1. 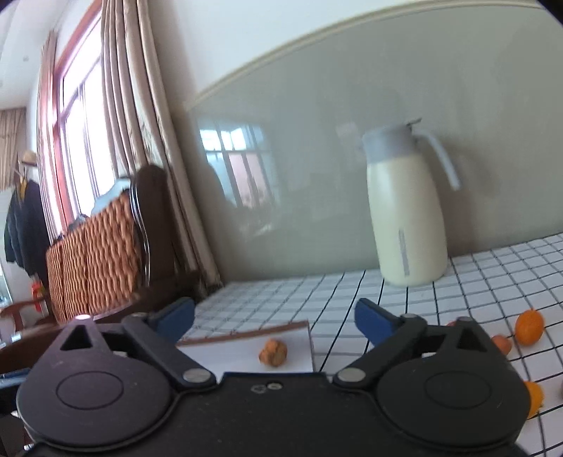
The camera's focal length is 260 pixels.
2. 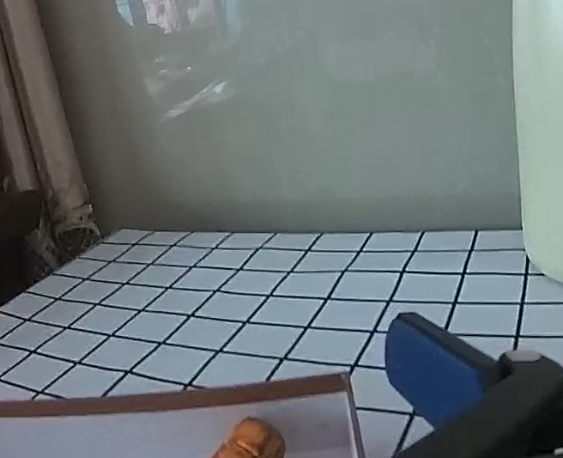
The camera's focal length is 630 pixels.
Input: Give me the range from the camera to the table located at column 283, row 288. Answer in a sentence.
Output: It's roughly 495 mm from the lens.
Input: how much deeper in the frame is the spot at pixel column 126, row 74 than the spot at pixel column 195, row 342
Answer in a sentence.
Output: It's 213 mm farther away.
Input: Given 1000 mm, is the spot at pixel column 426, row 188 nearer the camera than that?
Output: yep
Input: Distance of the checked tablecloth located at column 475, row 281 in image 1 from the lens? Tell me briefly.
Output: 332 mm or so.
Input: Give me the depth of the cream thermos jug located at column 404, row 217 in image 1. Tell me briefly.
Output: Around 379 mm.
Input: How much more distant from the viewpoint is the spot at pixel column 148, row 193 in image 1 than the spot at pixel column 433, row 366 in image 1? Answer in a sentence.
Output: That's about 614 mm.
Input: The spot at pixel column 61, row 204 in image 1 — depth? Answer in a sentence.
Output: I'd say 1461 mm.
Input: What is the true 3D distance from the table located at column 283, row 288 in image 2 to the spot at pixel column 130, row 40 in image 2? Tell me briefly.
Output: About 319 mm, straight-line.
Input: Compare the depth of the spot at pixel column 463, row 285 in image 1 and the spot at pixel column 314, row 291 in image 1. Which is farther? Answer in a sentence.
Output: My answer is the spot at pixel column 314, row 291 in image 1.
